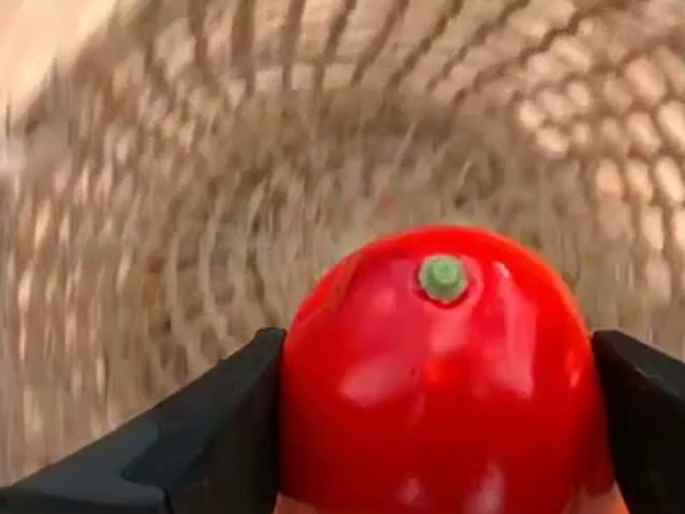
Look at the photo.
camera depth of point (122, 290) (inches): 14.2
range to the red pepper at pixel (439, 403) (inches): 3.1
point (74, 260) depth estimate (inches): 12.3
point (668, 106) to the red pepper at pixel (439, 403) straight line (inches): 9.7
